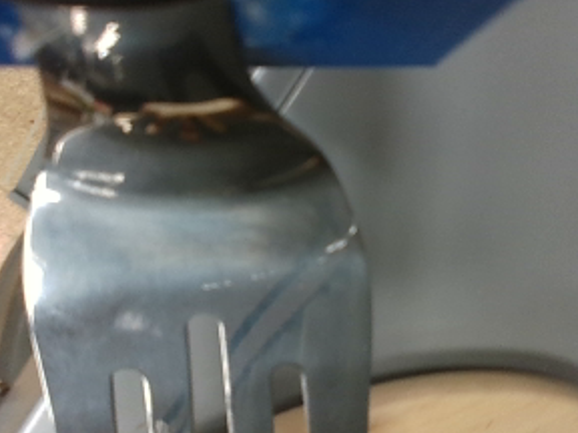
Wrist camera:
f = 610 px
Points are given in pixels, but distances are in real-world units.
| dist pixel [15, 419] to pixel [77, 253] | 11.4 cm. |
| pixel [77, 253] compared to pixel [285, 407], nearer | Pixel [77, 253]. |
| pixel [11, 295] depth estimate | 25.7 cm. |
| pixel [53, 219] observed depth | 8.2 cm. |
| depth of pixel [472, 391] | 14.7 cm. |
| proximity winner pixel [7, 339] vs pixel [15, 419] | Pixel [15, 419]. |
